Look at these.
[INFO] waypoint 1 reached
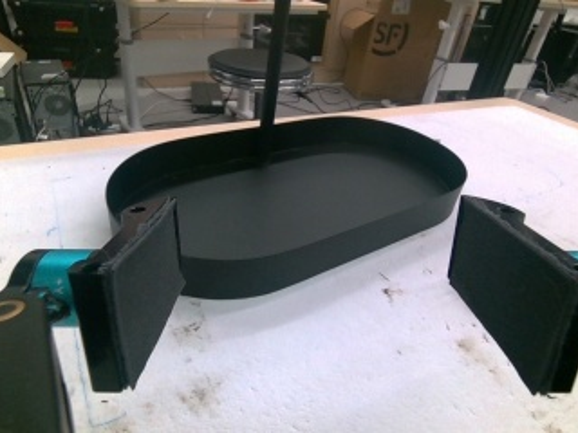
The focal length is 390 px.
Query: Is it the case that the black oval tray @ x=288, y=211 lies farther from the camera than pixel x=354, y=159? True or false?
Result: False.
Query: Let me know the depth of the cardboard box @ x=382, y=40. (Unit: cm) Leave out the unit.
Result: 247.7
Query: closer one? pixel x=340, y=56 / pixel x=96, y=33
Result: pixel x=96, y=33
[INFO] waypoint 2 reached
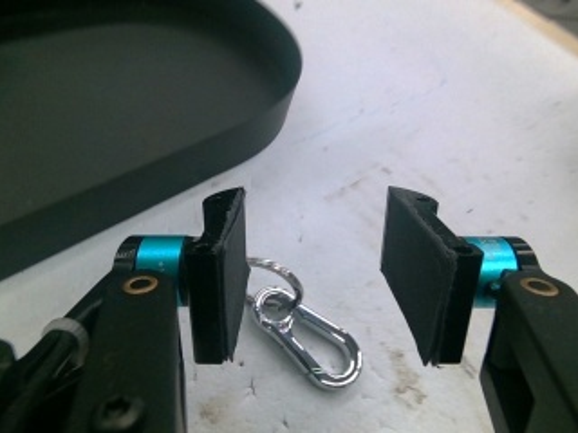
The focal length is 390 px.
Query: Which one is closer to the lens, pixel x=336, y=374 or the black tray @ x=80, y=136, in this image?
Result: pixel x=336, y=374
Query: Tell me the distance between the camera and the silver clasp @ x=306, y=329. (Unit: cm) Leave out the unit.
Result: 15.7
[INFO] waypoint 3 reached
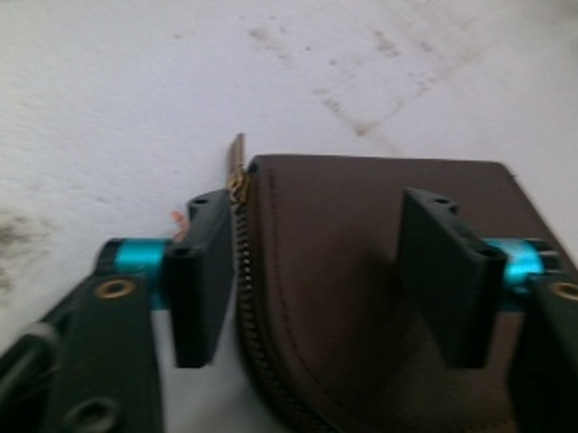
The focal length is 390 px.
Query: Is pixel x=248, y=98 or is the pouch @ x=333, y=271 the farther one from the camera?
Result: pixel x=248, y=98
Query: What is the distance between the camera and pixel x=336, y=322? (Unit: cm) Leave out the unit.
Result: 10.4
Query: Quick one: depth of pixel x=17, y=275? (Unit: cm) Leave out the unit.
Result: 10.2
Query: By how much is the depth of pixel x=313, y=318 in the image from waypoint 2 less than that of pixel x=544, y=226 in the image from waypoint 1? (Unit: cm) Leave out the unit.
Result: 17.0
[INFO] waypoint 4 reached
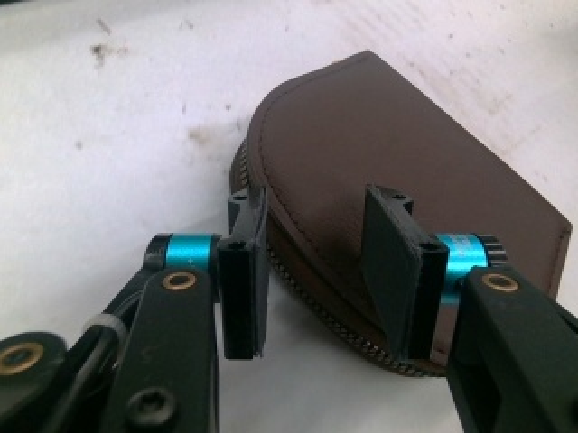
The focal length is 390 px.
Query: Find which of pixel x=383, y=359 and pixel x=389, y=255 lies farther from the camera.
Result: pixel x=383, y=359
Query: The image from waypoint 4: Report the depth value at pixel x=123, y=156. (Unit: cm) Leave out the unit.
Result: 12.8
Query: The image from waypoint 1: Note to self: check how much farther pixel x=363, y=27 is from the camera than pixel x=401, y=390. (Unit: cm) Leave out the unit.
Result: 234.2
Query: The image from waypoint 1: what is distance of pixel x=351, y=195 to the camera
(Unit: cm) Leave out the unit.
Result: 33.4
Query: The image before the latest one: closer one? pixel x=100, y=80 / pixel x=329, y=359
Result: pixel x=329, y=359
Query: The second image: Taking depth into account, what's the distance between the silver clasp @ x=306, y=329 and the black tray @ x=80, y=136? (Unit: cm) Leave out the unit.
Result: 13.7
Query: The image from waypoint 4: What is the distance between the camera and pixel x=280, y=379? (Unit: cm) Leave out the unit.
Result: 11.1
